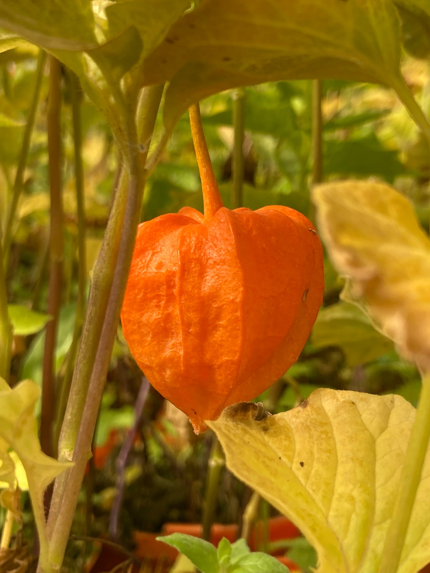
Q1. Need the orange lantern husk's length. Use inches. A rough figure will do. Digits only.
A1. 3

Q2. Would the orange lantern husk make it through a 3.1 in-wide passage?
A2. yes

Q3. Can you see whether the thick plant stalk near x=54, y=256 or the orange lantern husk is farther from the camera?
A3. thick plant stalk

